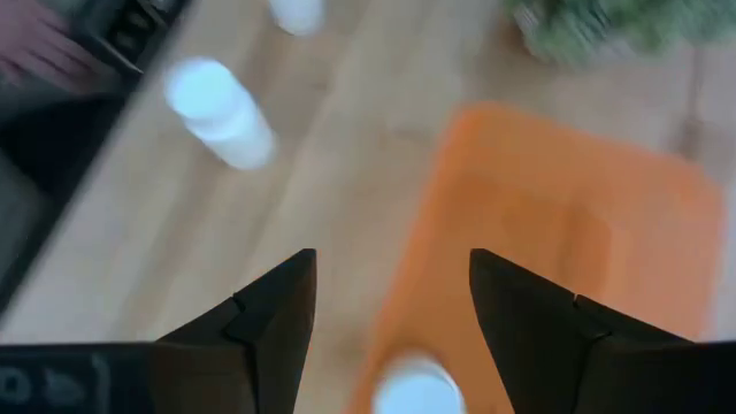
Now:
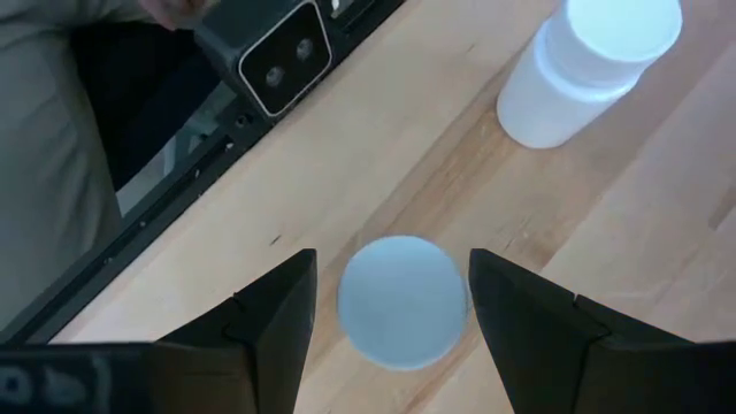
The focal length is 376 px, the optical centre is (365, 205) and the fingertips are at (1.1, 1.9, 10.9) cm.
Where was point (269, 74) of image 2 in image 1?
[127, 42]
